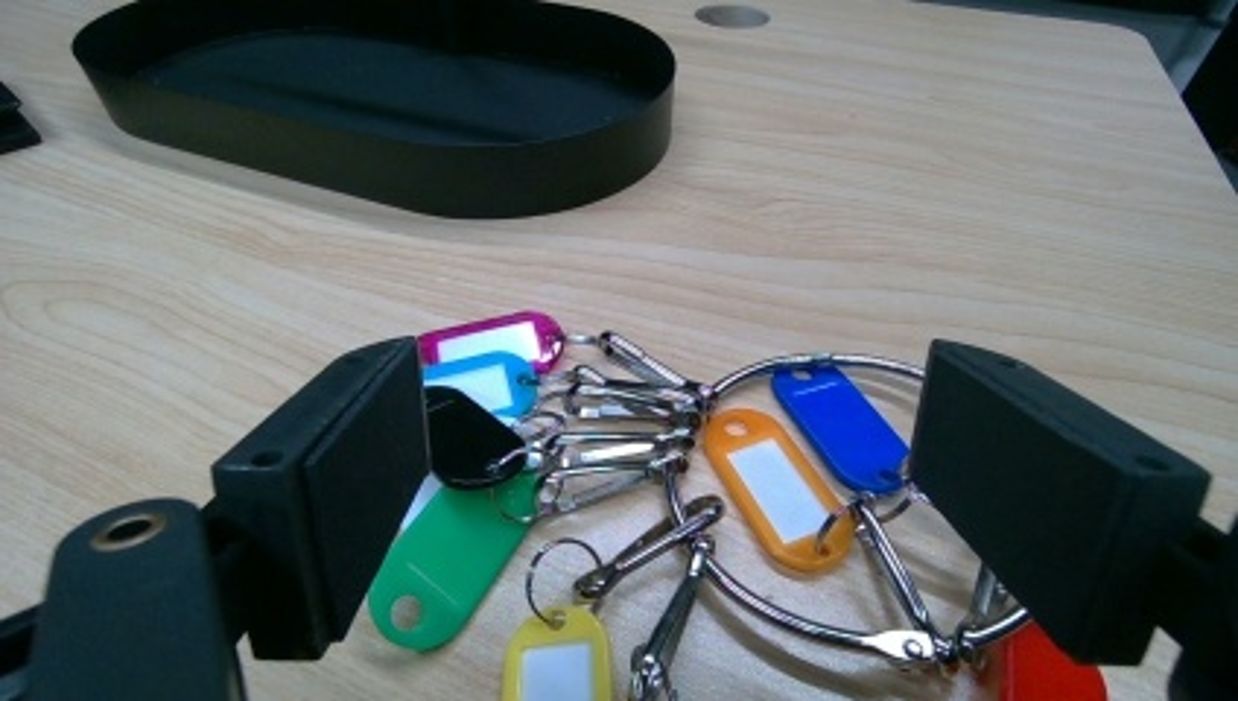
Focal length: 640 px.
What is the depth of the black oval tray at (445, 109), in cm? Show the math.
Physical size ~ 24.7 cm
Opposite edges: (109, 109), (670, 109)
Apparent size = 670 - 109 = 561 px
Depth = focal length * physical size / apparent size = 640 * 24.7 / 561 = 28.2 cm
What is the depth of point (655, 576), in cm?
13.9
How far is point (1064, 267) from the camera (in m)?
0.223
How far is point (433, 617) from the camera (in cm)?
12.6
